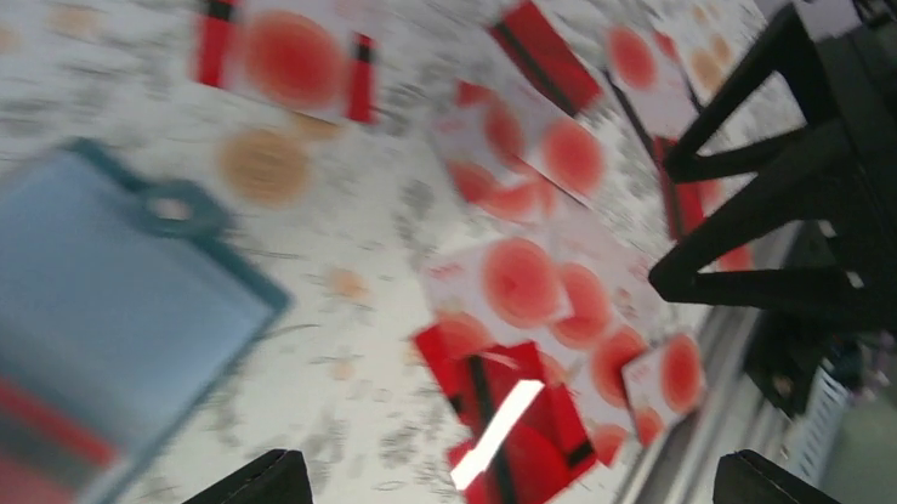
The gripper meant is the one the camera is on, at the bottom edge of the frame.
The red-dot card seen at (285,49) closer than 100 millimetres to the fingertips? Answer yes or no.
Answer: No.
